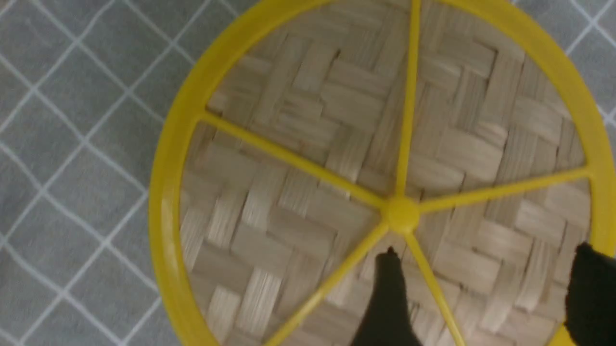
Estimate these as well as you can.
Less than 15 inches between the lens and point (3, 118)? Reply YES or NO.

YES

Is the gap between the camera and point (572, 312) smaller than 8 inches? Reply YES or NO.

YES

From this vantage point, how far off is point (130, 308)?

8.7 inches

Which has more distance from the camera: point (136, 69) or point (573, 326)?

point (136, 69)

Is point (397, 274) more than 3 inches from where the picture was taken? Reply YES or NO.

YES

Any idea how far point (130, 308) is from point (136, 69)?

4.8 inches

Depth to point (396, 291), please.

3.7 inches

